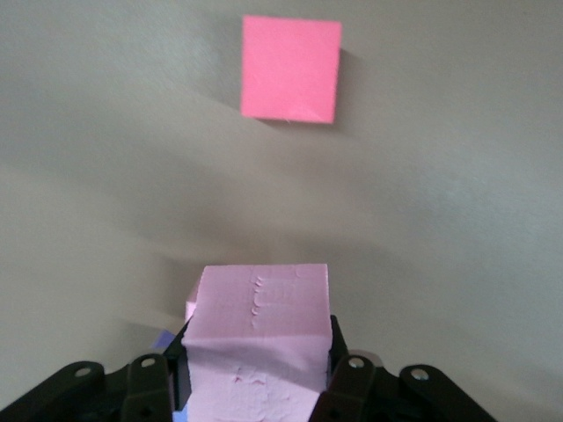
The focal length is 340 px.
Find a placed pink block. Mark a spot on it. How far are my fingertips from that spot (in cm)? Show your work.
Where the fingertips would meet: at (262, 343), depth ≈ 16.4 cm
Placed pink block: at (290, 54), depth ≈ 20.9 cm
Forward = object depth − fingertip depth = 20.9 − 16.4 = 4.5 cm
Right of the fingertips ≈ 1.4 cm
Down from the fingertips ≈ -16.1 cm
Straight-line distance = √(forward² + right² + down²) = √(4.5² + 1.4² + (-16.1)²) = 16.8 cm
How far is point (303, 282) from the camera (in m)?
0.16
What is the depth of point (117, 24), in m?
0.26
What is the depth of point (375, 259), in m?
0.31
